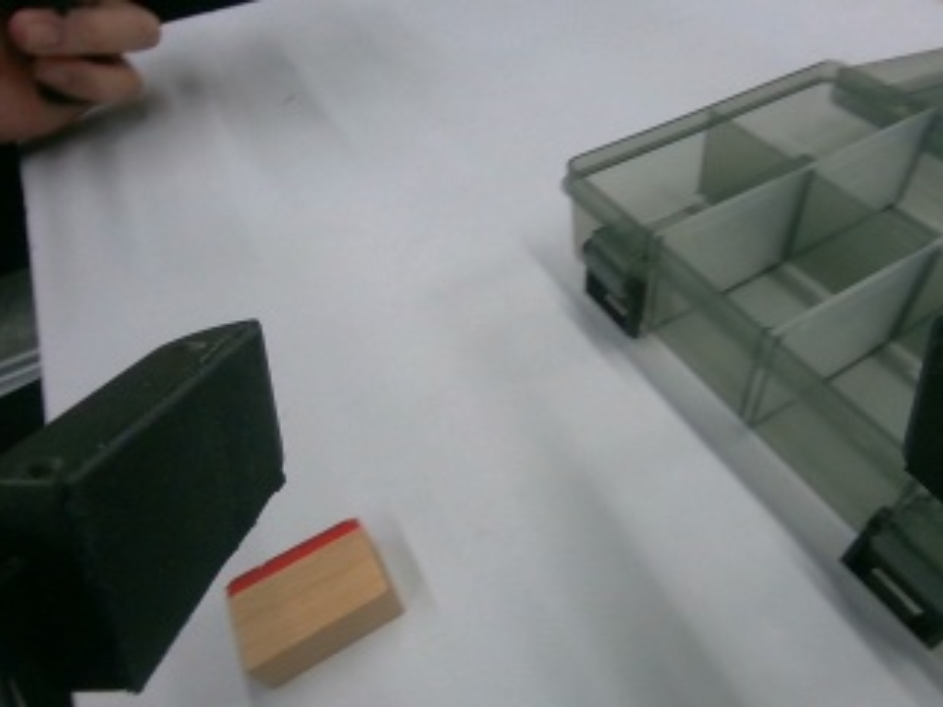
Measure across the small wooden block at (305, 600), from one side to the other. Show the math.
Real span: about 2.7 cm
Edge pixels: (281, 554), (333, 653)
Span in the image = sqrt((333 - 281)^2 + (653 - 554)^2) = 112 px
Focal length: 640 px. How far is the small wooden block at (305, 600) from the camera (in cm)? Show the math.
Depth = focal length * real span / span in the image = 640 * 2.7 / 112 = 15.4 cm
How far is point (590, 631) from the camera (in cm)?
15.8
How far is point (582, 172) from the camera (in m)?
0.217
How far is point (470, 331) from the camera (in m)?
0.226
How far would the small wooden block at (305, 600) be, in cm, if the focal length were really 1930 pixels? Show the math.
Depth = focal length * real span / span in the image = 1930 * 2.7 / 112 = 46.5 cm
